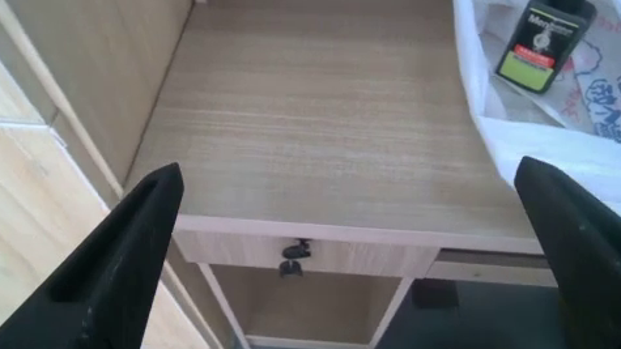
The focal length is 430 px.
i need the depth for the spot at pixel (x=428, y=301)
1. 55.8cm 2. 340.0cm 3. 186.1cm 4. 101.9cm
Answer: 4. 101.9cm
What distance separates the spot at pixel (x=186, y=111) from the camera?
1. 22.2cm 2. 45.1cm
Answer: 2. 45.1cm
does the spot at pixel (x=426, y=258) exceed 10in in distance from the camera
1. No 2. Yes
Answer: 2. Yes
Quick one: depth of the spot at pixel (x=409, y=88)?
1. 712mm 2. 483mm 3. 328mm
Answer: 2. 483mm
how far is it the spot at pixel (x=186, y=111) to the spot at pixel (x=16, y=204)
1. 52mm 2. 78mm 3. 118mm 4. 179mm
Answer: 4. 179mm
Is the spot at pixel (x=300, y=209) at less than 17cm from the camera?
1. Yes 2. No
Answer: 2. No
